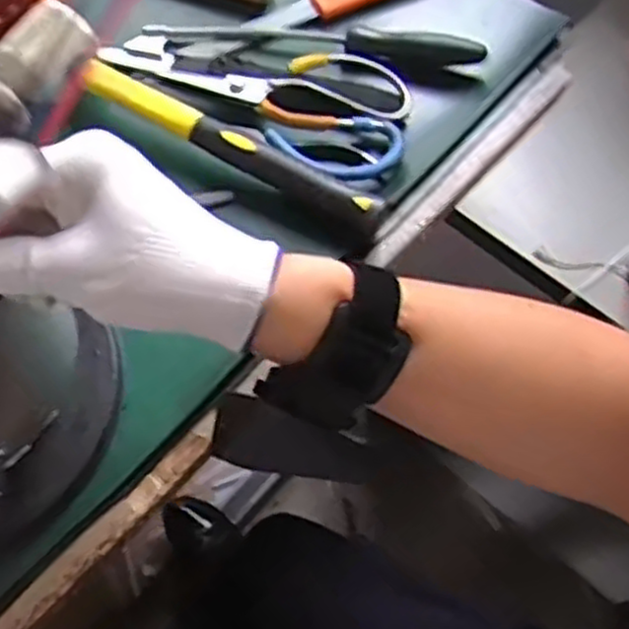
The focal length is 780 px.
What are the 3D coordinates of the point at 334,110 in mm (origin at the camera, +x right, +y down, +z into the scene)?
(15, -146, 563)

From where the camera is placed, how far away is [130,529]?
1.446ft

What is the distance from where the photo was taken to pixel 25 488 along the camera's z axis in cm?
42.2

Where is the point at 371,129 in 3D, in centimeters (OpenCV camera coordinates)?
(4.0, -13.0, 55.0)

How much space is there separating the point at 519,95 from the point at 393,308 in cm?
34.7

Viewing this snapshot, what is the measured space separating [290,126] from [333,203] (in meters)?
0.084

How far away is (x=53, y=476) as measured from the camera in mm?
430

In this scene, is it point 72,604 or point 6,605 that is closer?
point 6,605

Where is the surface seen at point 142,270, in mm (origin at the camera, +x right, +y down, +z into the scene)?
(-63, -16, 287)

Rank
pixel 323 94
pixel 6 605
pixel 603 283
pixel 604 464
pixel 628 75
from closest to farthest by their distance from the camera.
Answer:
pixel 604 464
pixel 6 605
pixel 323 94
pixel 603 283
pixel 628 75

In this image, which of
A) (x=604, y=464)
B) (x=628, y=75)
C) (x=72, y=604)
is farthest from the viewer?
(x=72, y=604)

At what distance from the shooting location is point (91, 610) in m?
1.202

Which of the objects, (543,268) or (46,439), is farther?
(543,268)

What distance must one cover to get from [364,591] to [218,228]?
430 millimetres

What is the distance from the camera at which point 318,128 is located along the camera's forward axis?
55.3cm

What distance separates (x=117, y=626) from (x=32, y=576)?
87.0 cm

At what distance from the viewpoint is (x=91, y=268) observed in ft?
0.940

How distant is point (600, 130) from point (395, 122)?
2.069 feet

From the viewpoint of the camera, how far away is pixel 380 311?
309mm

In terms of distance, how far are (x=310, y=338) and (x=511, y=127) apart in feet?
1.145

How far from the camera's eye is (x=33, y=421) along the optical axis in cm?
42.8

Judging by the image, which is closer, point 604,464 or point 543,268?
point 604,464

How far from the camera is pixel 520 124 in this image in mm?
592
